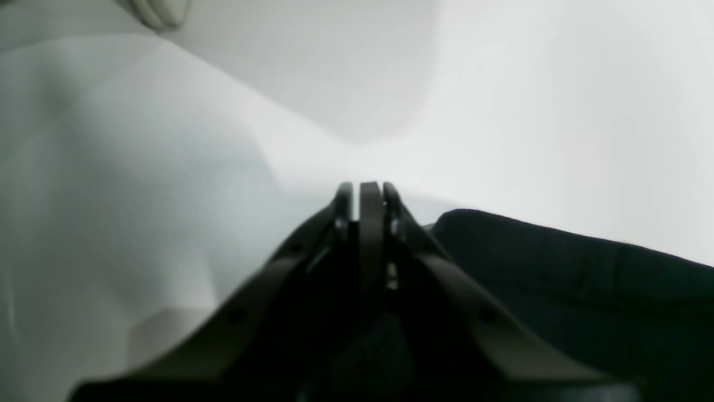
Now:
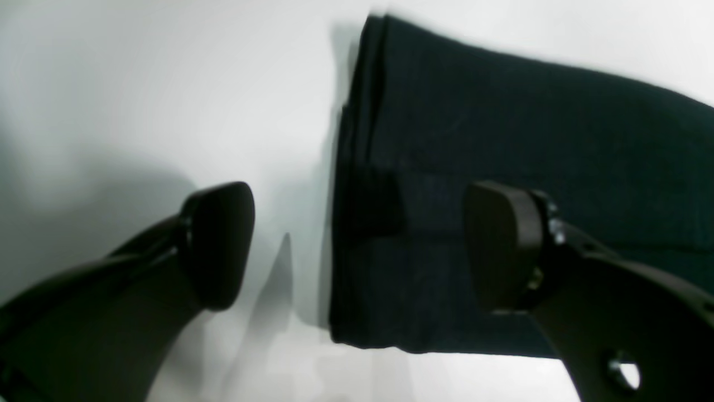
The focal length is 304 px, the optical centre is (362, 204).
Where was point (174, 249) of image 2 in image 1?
on the gripper
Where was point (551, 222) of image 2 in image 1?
on the gripper
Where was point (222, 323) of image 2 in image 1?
out of view
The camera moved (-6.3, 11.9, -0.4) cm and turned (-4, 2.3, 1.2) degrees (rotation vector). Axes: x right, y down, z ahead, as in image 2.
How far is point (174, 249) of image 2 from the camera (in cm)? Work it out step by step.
Same point in image 1: it moves with the camera, so can't triangulate
Estimated depth ≈ 6.7 cm
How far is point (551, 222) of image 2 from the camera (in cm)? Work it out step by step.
Same point in image 1: it moves with the camera, so can't triangulate
Estimated depth ≈ 6.9 cm
